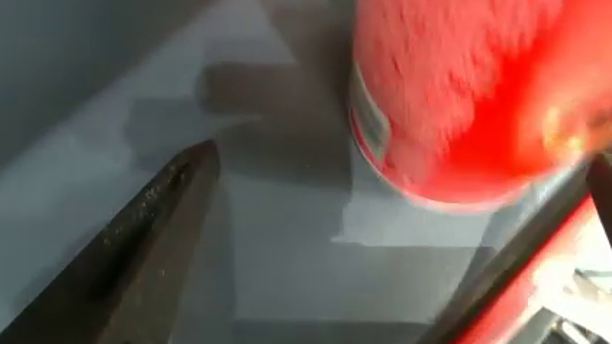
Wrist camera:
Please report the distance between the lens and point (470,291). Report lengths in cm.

13.6

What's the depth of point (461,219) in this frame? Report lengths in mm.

140

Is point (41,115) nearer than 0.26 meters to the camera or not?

Yes.

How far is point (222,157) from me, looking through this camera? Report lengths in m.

0.151

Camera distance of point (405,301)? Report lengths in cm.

13.5

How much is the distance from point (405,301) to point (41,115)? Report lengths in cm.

12.5

